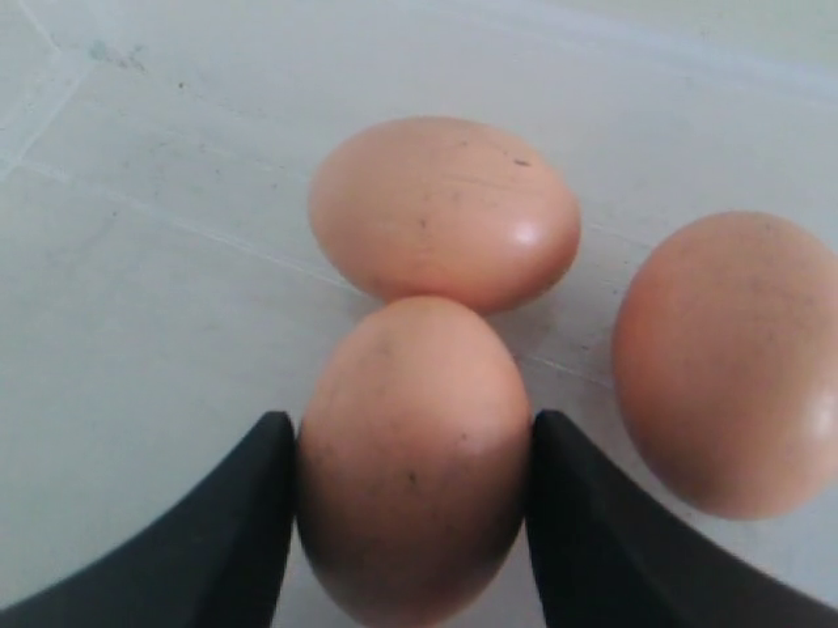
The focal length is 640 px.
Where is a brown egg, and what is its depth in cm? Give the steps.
Location: (414, 458)
Opposite edges: (299, 462), (527, 462)
Size in pixels = 527 - 299 = 228 px
Physical size ≈ 3.6 cm
Distance = focal length · physical size / size in pixels = 640 · 3.6 / 228 = 10.1 cm
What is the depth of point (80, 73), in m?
0.211
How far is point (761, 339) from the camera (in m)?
0.103
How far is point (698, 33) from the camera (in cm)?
19.2
